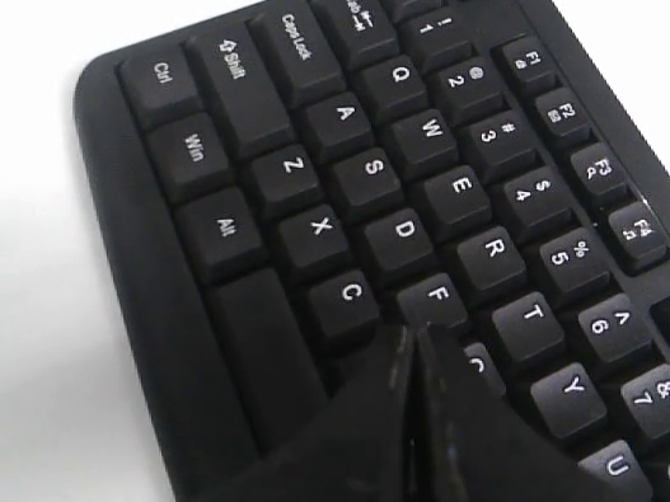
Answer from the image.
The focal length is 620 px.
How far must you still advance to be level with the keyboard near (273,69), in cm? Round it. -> 8 centimeters
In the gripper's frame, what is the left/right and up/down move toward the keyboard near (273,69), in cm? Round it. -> 4 centimeters to the left and 5 centimeters up
